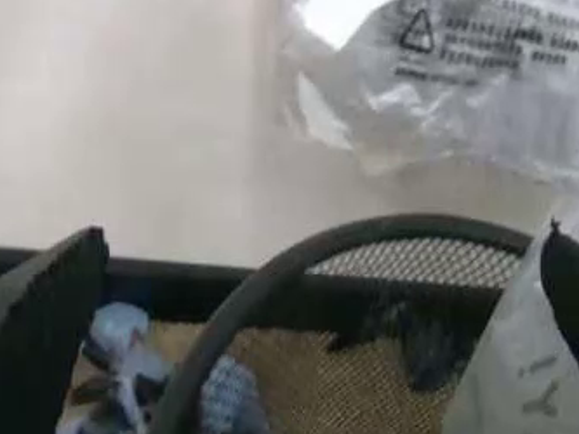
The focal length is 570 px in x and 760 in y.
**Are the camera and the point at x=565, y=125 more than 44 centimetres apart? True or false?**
False

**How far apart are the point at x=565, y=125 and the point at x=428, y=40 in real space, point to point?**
About 9.9 centimetres

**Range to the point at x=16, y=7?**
About 33.4 centimetres

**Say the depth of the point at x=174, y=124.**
About 39.0 centimetres

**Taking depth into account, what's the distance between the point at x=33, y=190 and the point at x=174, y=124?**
About 11.1 centimetres

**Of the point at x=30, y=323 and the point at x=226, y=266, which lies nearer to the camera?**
The point at x=30, y=323

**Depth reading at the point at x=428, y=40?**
About 29.4 centimetres

